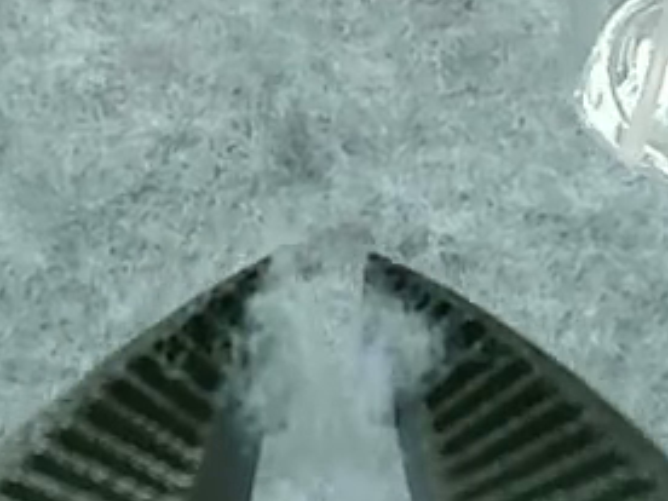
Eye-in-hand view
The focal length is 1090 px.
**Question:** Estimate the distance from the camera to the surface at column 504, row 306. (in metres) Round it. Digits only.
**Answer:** 0.19

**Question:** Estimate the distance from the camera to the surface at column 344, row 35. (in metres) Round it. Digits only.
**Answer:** 0.20

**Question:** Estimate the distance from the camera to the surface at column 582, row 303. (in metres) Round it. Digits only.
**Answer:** 0.19

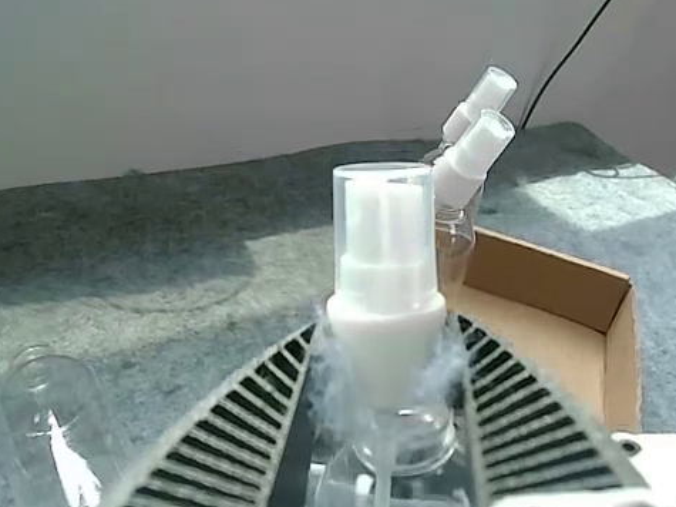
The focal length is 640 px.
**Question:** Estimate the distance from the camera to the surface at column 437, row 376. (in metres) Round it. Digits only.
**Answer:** 0.11

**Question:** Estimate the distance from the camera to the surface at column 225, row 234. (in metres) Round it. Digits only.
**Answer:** 0.43

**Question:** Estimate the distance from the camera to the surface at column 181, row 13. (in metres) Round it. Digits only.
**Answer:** 0.43

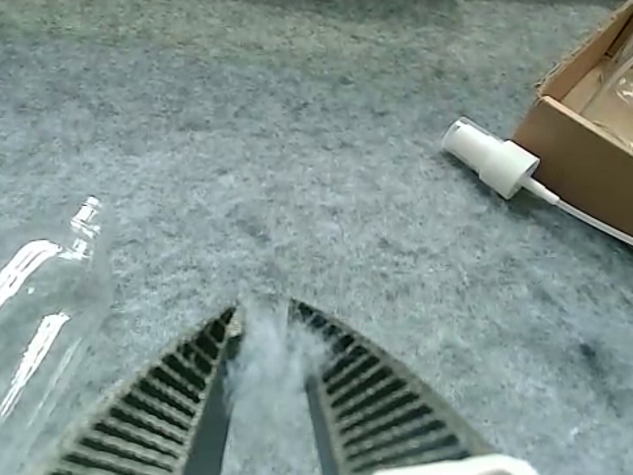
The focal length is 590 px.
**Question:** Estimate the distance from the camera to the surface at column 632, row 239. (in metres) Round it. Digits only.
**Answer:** 0.27

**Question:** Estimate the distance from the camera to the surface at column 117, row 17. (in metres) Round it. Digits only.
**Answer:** 0.29

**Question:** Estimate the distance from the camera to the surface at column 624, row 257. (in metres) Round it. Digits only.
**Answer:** 0.27

